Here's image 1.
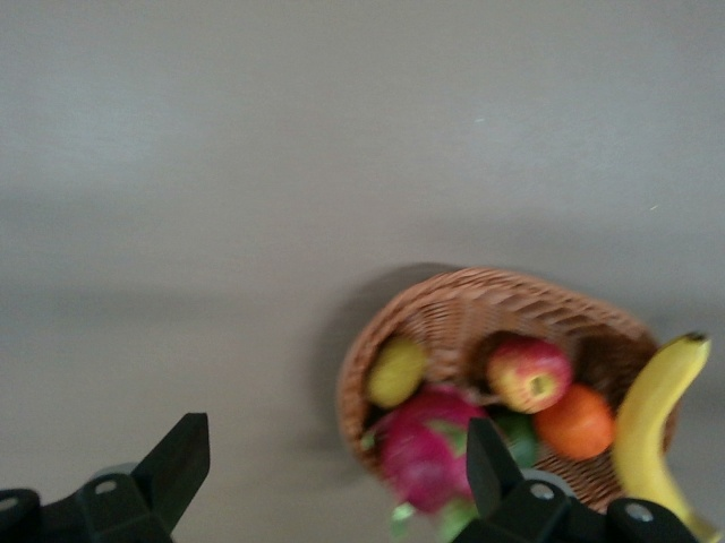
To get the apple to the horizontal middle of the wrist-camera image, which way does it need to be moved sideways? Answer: left
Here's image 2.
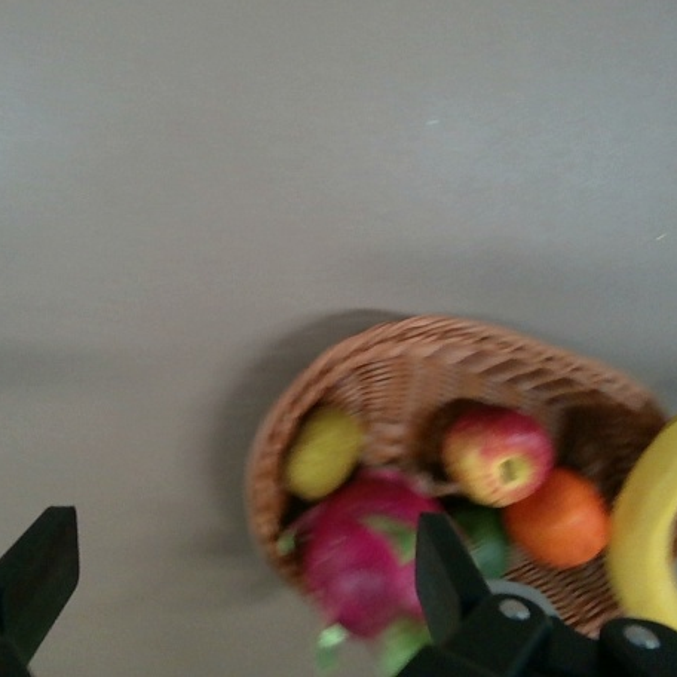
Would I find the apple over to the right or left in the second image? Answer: right
